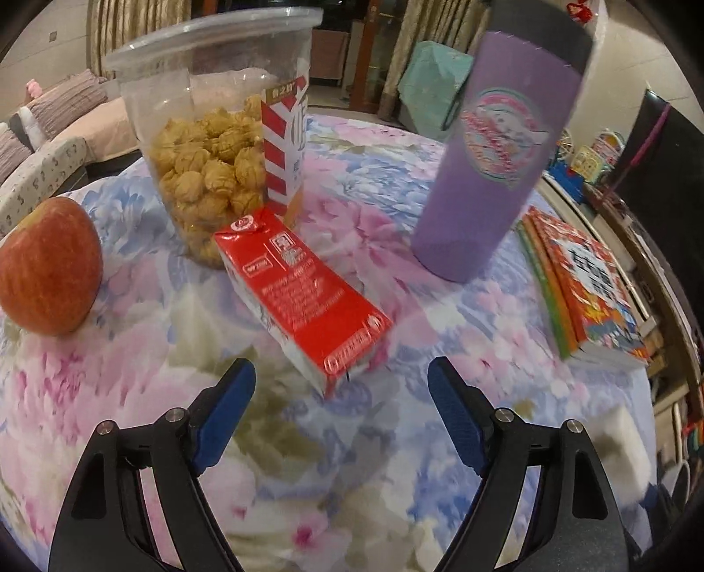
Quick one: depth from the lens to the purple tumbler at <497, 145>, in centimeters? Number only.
9.8

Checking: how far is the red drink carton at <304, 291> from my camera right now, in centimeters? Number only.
9.7

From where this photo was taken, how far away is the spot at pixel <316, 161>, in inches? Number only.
9.8

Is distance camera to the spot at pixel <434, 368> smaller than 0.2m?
yes

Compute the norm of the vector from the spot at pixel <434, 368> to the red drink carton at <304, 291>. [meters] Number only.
0.060

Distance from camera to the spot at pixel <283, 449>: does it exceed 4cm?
yes

